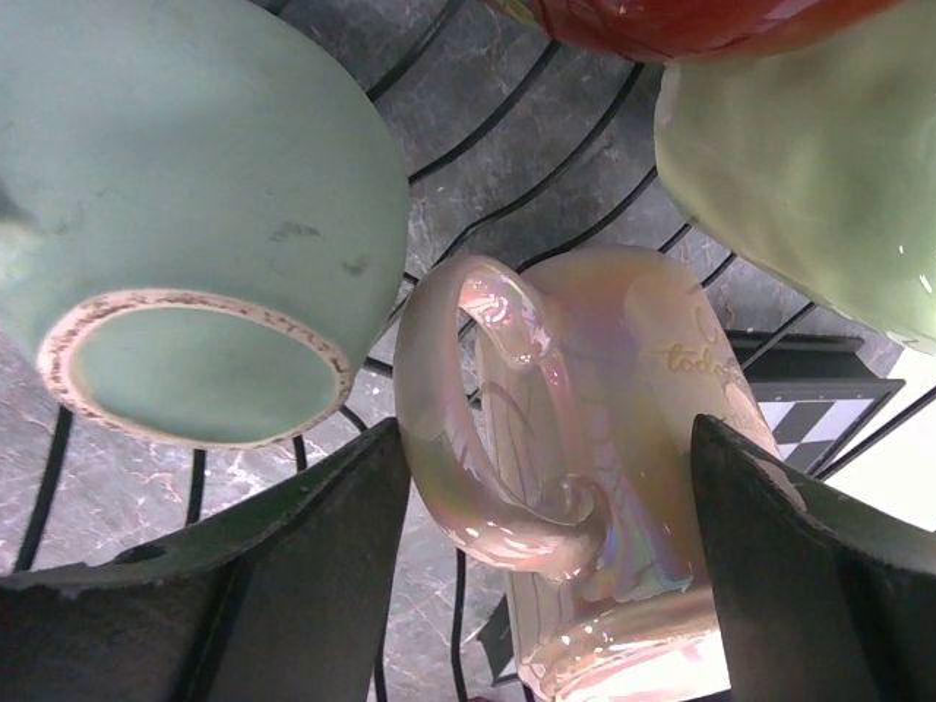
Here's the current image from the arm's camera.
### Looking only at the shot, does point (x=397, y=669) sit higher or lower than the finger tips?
lower

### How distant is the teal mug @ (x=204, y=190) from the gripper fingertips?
8.6 cm

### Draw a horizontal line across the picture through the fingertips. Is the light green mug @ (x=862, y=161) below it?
no

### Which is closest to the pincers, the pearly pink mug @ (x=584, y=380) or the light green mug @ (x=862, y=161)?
the pearly pink mug

